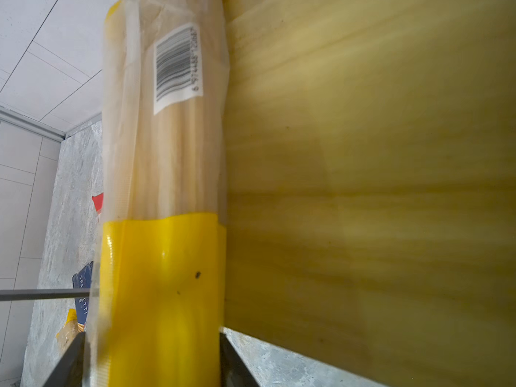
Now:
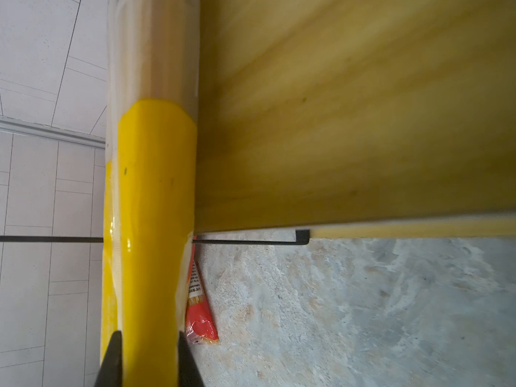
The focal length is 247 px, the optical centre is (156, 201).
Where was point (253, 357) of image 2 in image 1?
hidden
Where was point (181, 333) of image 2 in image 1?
moved
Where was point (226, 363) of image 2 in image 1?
hidden
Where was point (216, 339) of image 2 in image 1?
hidden
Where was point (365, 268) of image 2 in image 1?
hidden
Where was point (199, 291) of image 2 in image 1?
hidden
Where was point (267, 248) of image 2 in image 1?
hidden
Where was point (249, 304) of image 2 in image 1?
hidden
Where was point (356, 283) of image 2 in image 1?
hidden
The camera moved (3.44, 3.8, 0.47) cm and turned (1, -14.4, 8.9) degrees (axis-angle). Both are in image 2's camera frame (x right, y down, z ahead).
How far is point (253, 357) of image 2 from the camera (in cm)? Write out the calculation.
Match in image 1: hidden, so can't triangulate
Depth ≈ 29.7 cm
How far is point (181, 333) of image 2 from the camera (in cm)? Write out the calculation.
Match in image 1: it moved, so can't triangulate
Depth ≈ 6.5 cm
